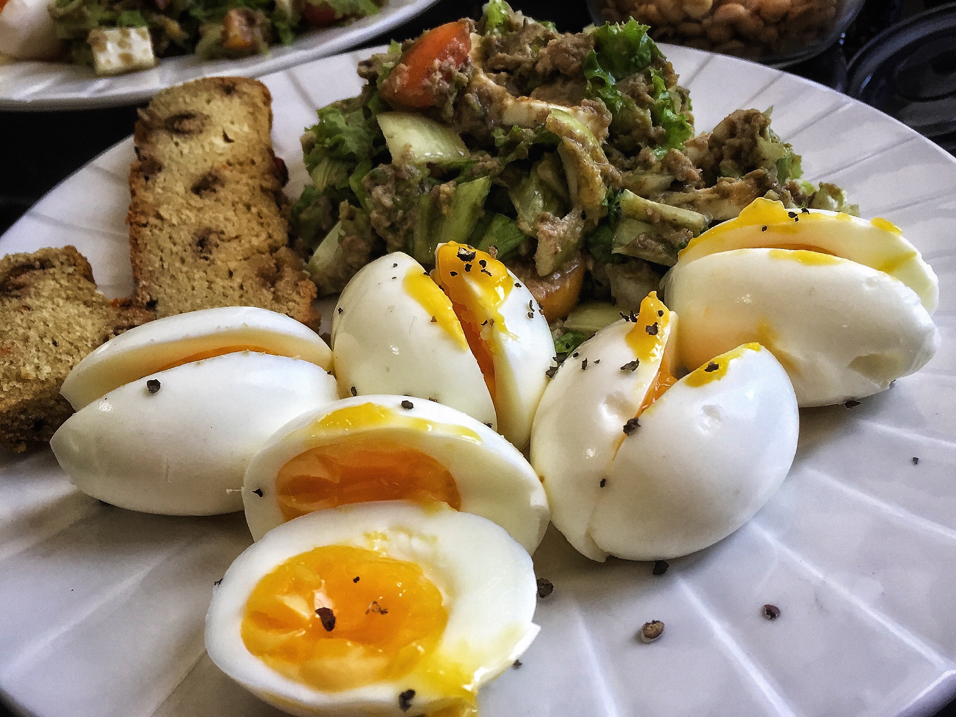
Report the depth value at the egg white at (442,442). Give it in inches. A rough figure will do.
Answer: About 6in
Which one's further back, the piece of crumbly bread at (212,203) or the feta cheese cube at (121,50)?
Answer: The feta cheese cube
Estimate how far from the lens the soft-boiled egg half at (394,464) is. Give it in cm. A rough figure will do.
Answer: About 15cm
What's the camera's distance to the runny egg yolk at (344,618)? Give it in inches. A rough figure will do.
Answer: About 5in
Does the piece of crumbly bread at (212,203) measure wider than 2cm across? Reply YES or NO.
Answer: YES
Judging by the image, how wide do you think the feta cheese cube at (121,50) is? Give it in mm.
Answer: About 22mm
